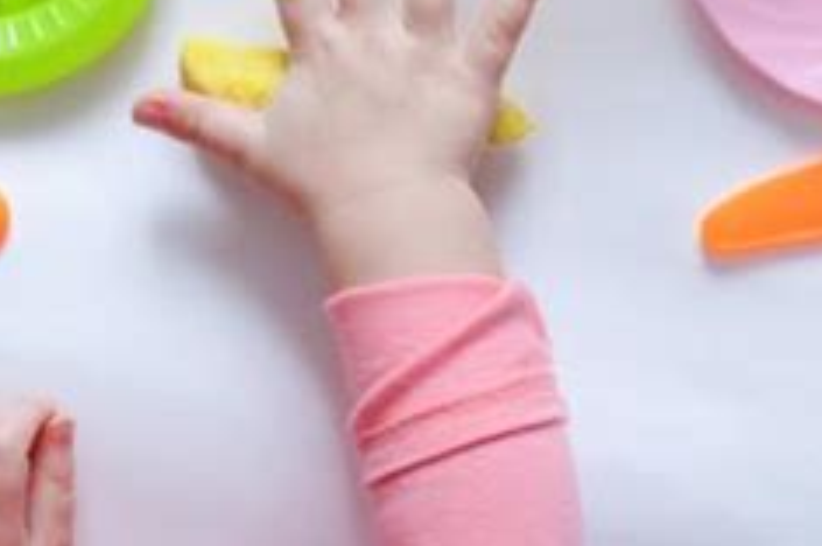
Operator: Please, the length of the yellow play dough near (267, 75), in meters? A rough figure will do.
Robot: 0.10
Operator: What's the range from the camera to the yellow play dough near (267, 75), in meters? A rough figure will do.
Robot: 0.77
